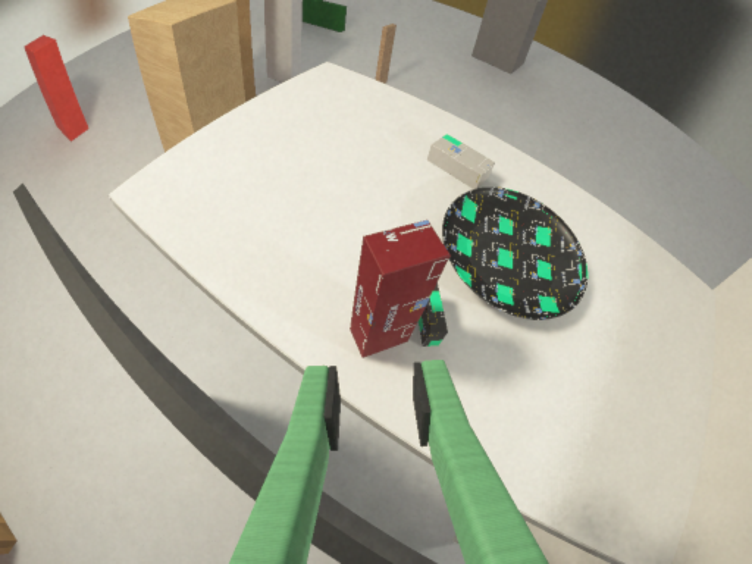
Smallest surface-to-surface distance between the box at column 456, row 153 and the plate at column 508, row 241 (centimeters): 2.0 centimeters
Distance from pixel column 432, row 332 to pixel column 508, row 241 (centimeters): 21.8 centimeters
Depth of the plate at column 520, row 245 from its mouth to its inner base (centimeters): 2.6 centimeters
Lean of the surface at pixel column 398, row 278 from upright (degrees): 1°
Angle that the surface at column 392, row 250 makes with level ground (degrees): 0°
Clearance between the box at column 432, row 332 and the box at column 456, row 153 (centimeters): 21.8 centimeters
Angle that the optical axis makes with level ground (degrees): 58°
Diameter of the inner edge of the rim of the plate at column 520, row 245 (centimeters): 21.9 centimeters
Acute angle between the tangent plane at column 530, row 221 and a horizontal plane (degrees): 23°
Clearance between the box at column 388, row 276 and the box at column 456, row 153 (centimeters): 26.3 centimeters
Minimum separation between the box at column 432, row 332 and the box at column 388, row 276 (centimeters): 1.6 centimeters
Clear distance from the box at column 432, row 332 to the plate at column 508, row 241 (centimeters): 3.5 centimeters
